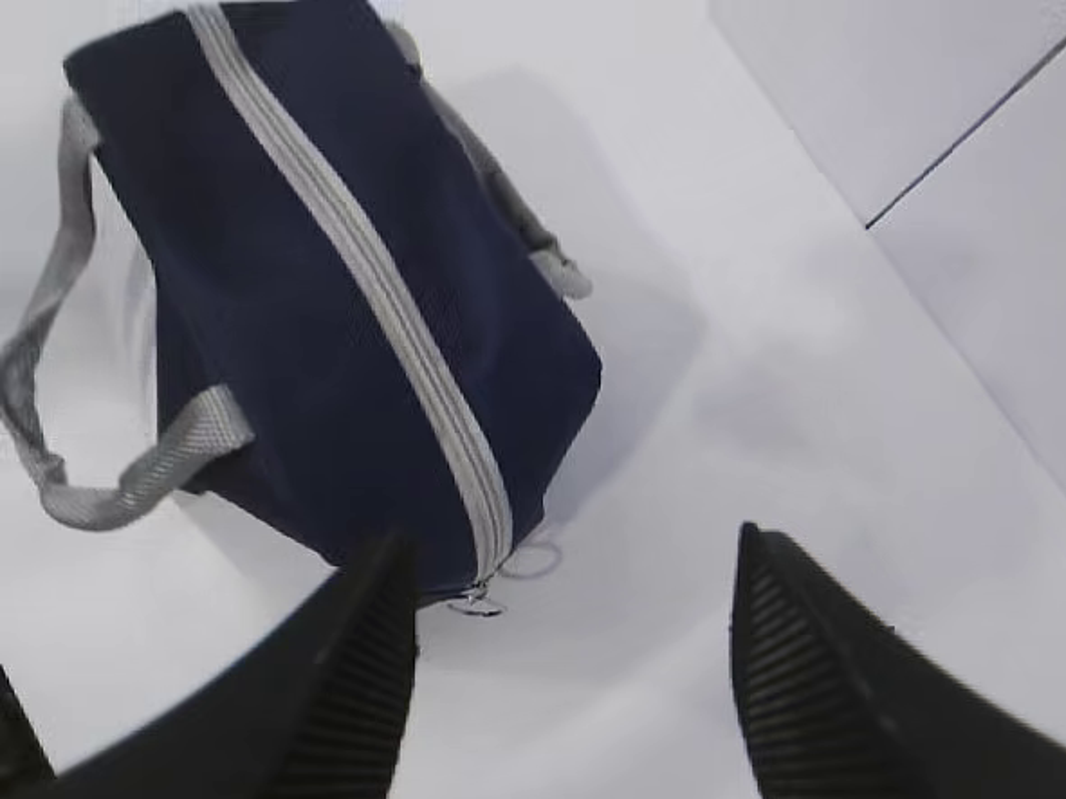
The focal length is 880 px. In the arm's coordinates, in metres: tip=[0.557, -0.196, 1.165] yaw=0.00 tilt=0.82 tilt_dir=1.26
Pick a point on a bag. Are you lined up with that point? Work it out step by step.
Bag: at (379, 368)
Spot straight below the gripper: (337, 683)
Gap right in the image ≈ -0.013 m (as if seen from straight overhead; perspective puts the point's pixel right of the landing spot)
Gap up in the image ≈ 0.086 m
Image right, in the arm's axes = (cos(yaw), sin(yaw)) = (cos(0.00), sin(0.00)) = (1.000, 0.000)
Image up, in the arm's axes = (-sin(yaw), cos(yaw)) = (0.000, 1.000)
Move = gap right * image right + gap up * image up = -0.013 * (1.000, 0.000) + 0.086 * (0.000, 1.000) = (-0.013, 0.086) m
Target = tip + move = (0.557, -0.196) + (-0.013, 0.086) = (0.544, -0.110) m
Distance to move = sqrt((-0.013)^2 + 0.086^2) = 0.087 m
Lined up (within 0.02 m)? 0.087 >= 0.02, so no
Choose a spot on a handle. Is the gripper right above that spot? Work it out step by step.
Handle: at (210, 428)
Spot straight below the gripper: (337, 683)
Gap right in the image ≈ -0.059 m
Gap up in the image ≈ 0.064 m
Image right, in the arm's axes = (cos(yaw), sin(yaw)) = (cos(0.00), sin(0.00)) = (1.000, 0.000)
Image up, in the arm's axes = (-sin(yaw), cos(yaw)) = (0.000, 1.000)
Move = gap right * image right + gap up * image up = -0.059 * (1.000, 0.000) + 0.064 * (0.000, 1.000) = (-0.059, 0.064) m
Target = tip + move = (0.557, -0.196) + (-0.059, 0.064) = (0.498, -0.132) m
Distance to move = sqrt((-0.059)^2 + 0.064^2) = 0.087 m
Lined up (within 0.02 m)? 0.087 >= 0.02, so no
